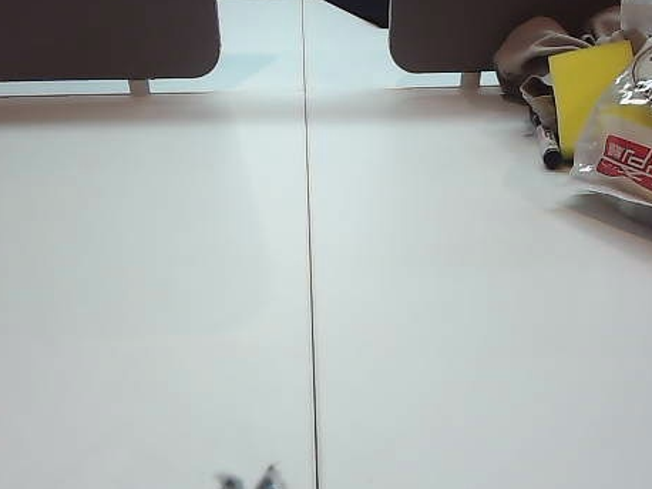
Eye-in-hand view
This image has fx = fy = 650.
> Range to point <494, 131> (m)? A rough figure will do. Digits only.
0.66
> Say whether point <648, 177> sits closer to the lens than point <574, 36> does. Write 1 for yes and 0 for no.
1
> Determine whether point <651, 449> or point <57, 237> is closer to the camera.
point <651, 449>
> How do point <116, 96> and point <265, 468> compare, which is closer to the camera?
point <265, 468>
